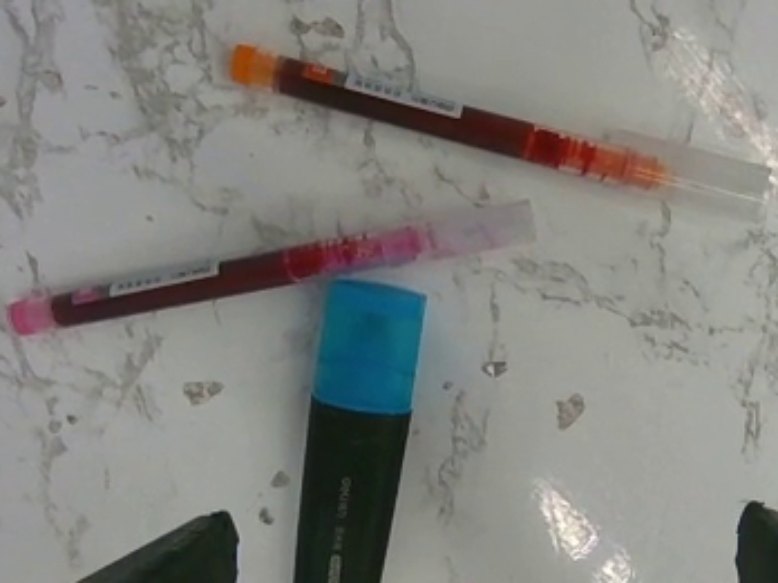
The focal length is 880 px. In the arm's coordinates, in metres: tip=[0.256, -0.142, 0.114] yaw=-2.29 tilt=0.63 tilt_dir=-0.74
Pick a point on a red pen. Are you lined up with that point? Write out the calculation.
Red pen: pixel (484, 228)
Where the gripper would land if it went straight down: (484, 396)
Gap right in the image ≈ 0.000 m
Gap up in the image ≈ 0.048 m
Image right, in the arm's axes = (cos(yaw), sin(yaw)) = (cos(-2.29), sin(-2.29)) = (-0.659, -0.752)
Image up, in the arm's axes = (-sin(yaw), cos(yaw)) = (0.752, -0.659)
Move = gap right × image right + gap up × image up = 0.000 × (-0.659, -0.752) + 0.048 × (0.752, -0.659) = (0.036, -0.032) m
New position = tip + move = (0.256, -0.142) + (0.036, -0.032) = (0.292, -0.174) m
Distance to move = √(0.036² + (-0.032)²) = 0.048 m
Lined up (within 0.02 m)? 0.048 ≥ 0.02, so no
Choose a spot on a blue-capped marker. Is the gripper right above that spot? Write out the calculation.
Blue-capped marker: pixel (358, 423)
Where the gripper would land if it went straight down: (484, 396)
Gap right in the image ≈ -0.033 m
Gap up in the image ≈ -0.003 m
Image right, in the arm's axes = (cos(yaw), sin(yaw)) = (cos(-2.29), sin(-2.29)) = (-0.659, -0.752)
Image up, in the arm's axes = (-sin(yaw), cos(yaw)) = (0.752, -0.659)
Move = gap right × image right + gap up × image up = -0.033 × (-0.659, -0.752) + (-0.003) × (0.752, -0.659) = (0.019, 0.027) m
New position = tip + move = (0.256, -0.142) + (0.019, 0.027) = (0.275, -0.115) m
Distance to move = √(0.019² + 0.027²) = 0.033 m
Lined up (within 0.02 m)? 0.033 ≥ 0.02, so no
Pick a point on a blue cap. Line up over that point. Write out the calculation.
Blue cap: pixel (369, 351)
Where the gripper would land if it went straight down: (484, 396)
Gap right in the image ≈ -0.030 m
Gap up in the image ≈ 0.016 m
Image right, in the arm's axes = (cos(yaw), sin(yaw)) = (cos(-2.29), sin(-2.29)) = (-0.659, -0.752)
Image up, in the arm's axes = (-sin(yaw), cos(yaw)) = (0.752, -0.659)
Move = gap right × image right + gap up × image up = -0.030 × (-0.659, -0.752) + 0.016 × (0.752, -0.659) = (0.032, 0.012) m
New position = tip + move = (0.256, -0.142) + (0.032, 0.012) = (0.288, -0.130) m
Distance to move = √(0.032² + 0.012²) = 0.034 m
Lined up to begin with (within 0.02 m)? 0.034 ≥ 0.02, so no
